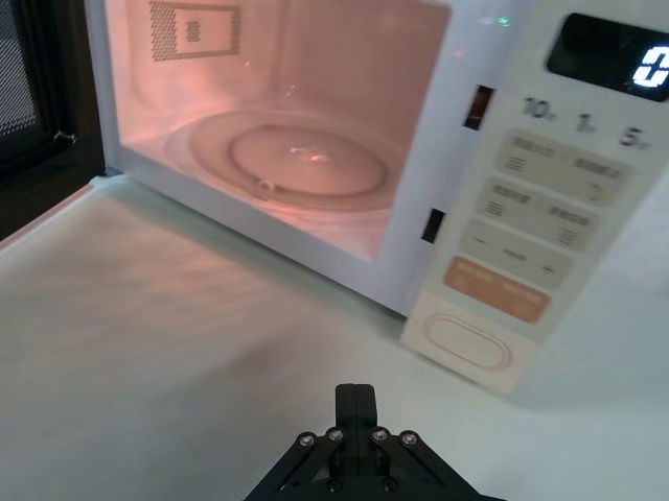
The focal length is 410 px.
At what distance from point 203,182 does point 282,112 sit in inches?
8.81

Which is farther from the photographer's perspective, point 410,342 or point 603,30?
point 410,342

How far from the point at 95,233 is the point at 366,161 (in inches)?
10.98

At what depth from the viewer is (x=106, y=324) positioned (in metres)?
0.276

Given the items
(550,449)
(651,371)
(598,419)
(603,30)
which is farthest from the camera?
(651,371)

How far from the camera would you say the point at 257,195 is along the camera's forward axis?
1.183 ft

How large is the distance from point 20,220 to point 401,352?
326mm

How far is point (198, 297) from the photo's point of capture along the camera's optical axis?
31.1 cm

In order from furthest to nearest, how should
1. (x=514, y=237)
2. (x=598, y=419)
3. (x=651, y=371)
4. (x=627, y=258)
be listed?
(x=627, y=258)
(x=651, y=371)
(x=598, y=419)
(x=514, y=237)

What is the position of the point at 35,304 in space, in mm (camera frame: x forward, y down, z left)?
(278, 35, 203)

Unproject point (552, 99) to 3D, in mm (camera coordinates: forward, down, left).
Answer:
(189, -71, -102)

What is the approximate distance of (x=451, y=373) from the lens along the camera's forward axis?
302mm

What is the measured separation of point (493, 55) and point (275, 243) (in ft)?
0.720

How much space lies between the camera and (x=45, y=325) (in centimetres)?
26.6

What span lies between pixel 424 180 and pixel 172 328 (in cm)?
19.5

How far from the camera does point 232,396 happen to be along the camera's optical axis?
25.2cm

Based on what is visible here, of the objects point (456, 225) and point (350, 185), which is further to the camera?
point (350, 185)

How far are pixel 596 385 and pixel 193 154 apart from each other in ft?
1.323

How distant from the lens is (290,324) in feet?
1.014

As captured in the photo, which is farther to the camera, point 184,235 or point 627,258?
point 627,258

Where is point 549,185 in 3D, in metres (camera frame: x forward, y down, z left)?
(0.206, -0.034, -0.108)

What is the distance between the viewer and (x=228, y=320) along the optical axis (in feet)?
0.982

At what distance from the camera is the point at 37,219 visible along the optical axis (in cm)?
34.7
